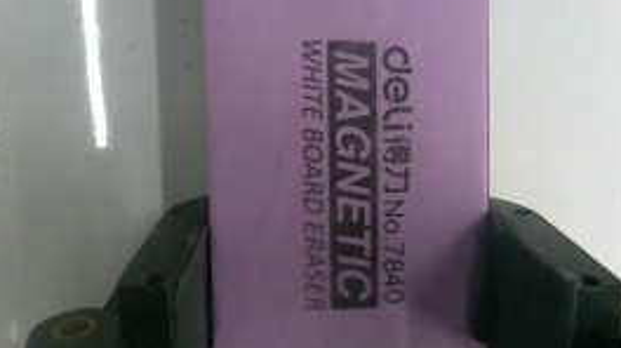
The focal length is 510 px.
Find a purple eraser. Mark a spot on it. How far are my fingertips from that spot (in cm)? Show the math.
Where the fingertips would meet: pixel (340, 245), depth: about 11.2 cm
Purple eraser: pixel (346, 10), depth: about 8.9 cm
Forward = object depth - fingertip depth = 8.9 - 11.2 = -2.3 cm
Right of the fingertips: about -0.1 cm
Down from the fingertips: about -4.3 cm
Distance = sqrt(forward^2 + right^2 + down^2) = sqrt((-2.3)^2 + (-0.1)^2 + (-4.3)^2) = 4.9 cm
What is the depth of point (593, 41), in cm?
15.9
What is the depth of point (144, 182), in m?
0.142
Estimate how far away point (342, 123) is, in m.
0.090
